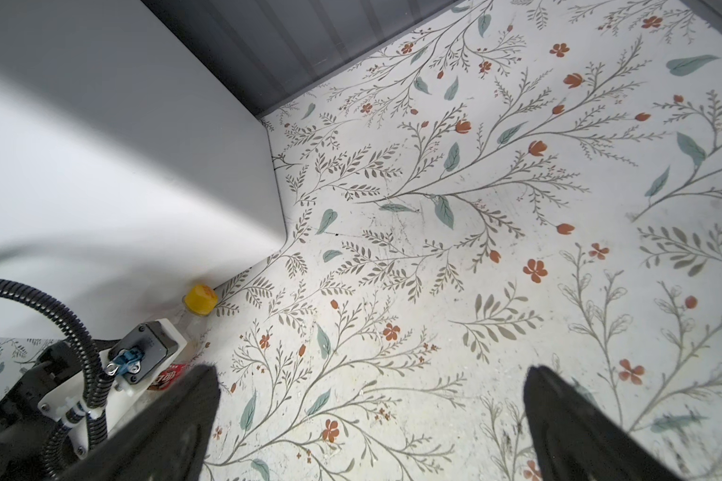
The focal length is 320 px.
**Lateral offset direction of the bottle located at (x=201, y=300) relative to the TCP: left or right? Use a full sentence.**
With the gripper as reference, the bottle located at (x=201, y=300) sits to the left.

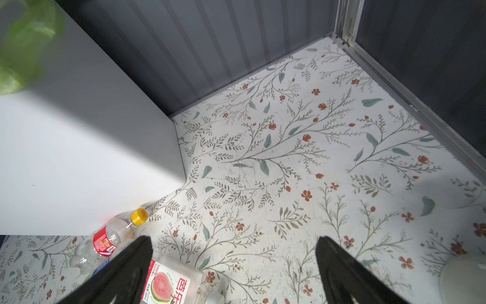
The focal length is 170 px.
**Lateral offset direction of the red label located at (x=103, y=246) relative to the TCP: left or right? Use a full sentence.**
With the gripper as reference, the red label located at (x=103, y=246) sits to the left.

